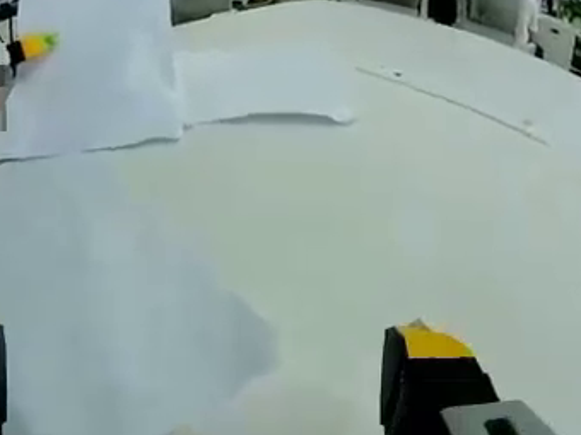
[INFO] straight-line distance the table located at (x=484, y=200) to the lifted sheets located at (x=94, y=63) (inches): 16.5
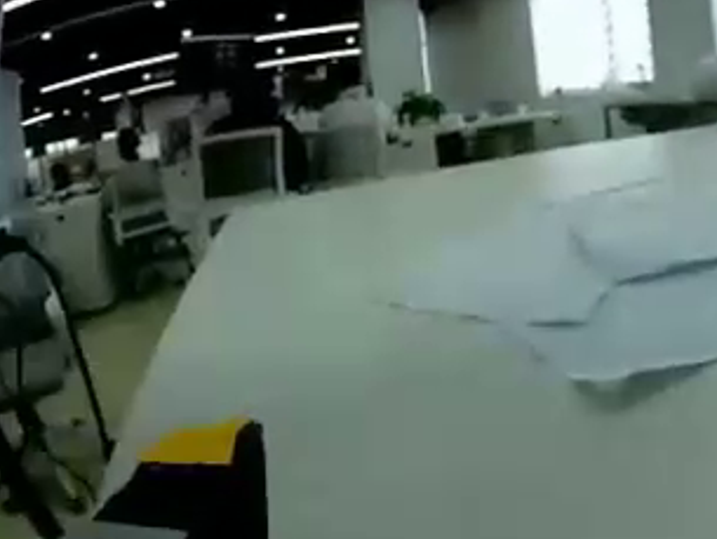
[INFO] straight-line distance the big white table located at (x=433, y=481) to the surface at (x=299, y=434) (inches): 3.6
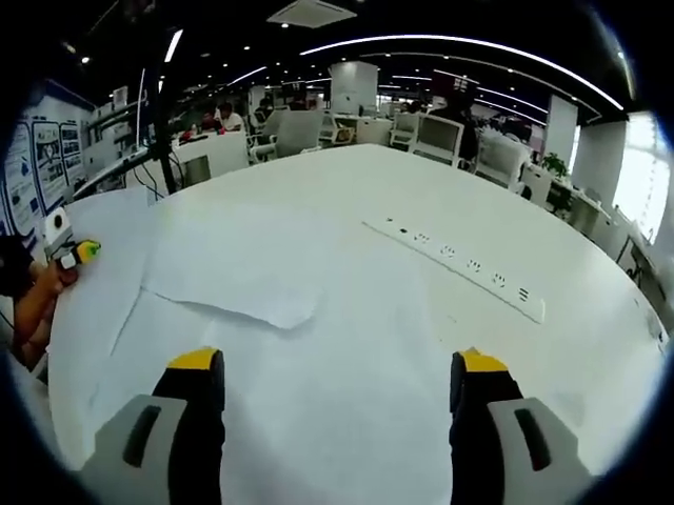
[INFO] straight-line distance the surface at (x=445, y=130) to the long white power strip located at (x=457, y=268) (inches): 73.6
